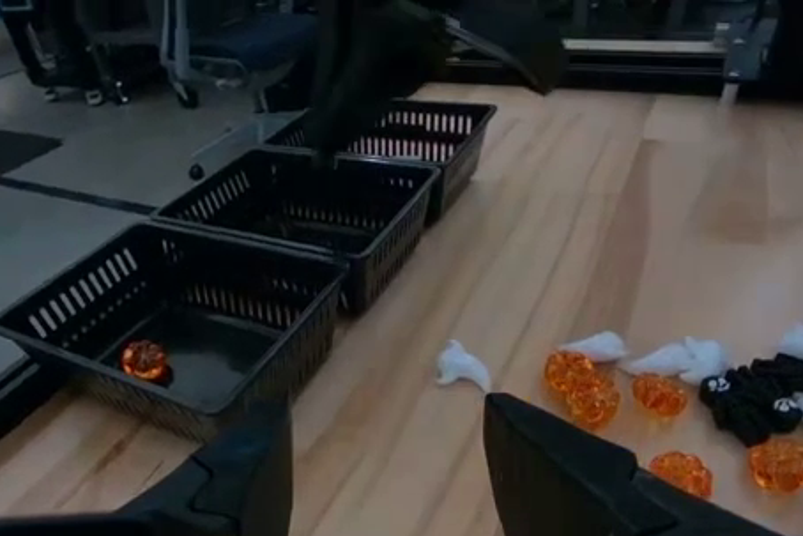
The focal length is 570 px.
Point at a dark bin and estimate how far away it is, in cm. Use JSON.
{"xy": [428, 131], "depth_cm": 46.0}
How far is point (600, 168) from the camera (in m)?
0.445
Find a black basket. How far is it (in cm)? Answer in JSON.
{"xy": [225, 298], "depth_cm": 34.7}
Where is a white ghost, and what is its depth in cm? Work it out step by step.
Location: (460, 368)
Edge pixels: (437, 361), (485, 368)
Apparent size = √((485 − 437)² + (368 − 361)²) = 49 px
Real size ≈ 2.4 cm
Distance from the camera = focal length × real size ÷ apparent size = 570 × 2.4 ÷ 49 = 27.9 cm
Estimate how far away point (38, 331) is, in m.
0.300
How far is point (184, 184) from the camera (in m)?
2.519
